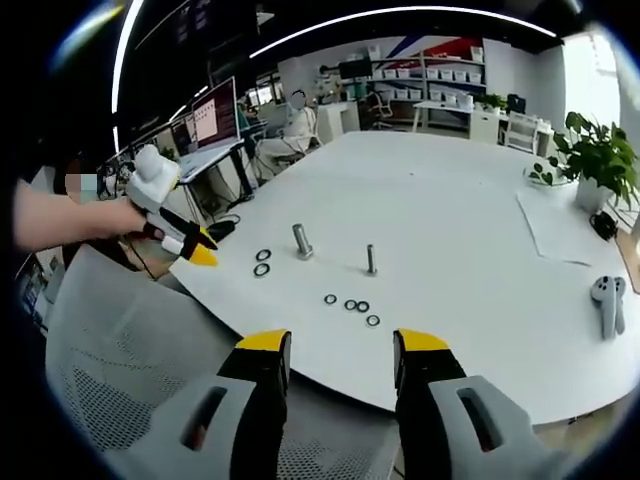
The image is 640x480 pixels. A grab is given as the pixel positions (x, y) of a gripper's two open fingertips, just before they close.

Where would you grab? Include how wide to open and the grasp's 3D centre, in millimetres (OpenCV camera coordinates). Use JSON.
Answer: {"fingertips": [[288, 239], [316, 239]], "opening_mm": 56, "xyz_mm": [-55, 0, 381]}

